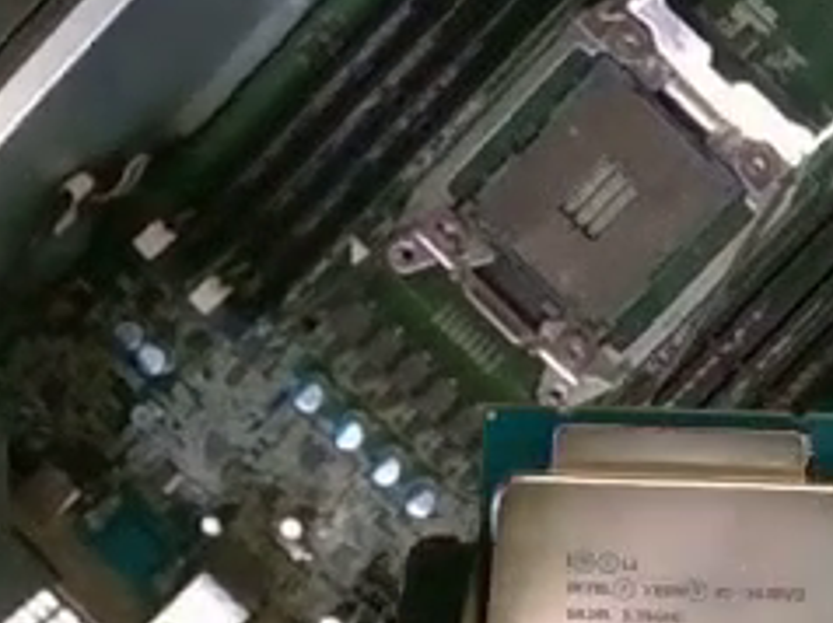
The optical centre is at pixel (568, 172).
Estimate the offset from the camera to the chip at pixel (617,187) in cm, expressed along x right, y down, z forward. (1.3, 0.5, 37.1)
